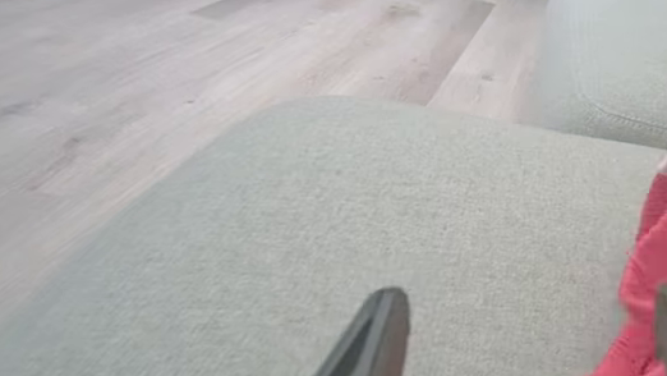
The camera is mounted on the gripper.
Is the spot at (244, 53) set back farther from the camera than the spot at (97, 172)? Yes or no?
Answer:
yes
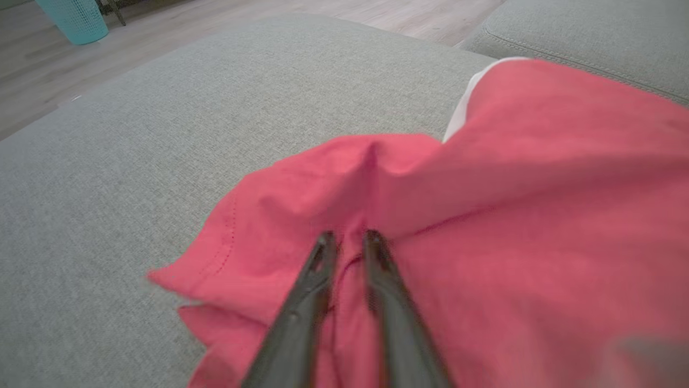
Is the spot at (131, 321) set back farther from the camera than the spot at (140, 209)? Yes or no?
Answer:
no
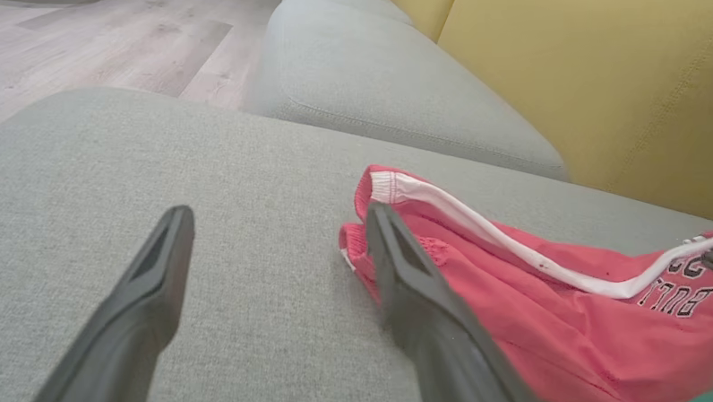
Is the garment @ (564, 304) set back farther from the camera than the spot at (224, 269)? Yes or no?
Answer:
yes
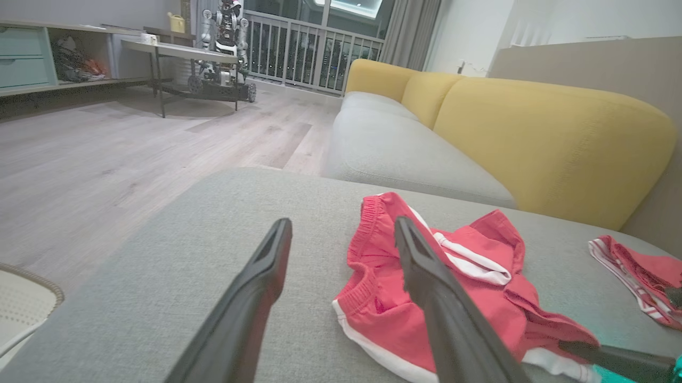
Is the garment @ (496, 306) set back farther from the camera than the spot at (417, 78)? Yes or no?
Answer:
no
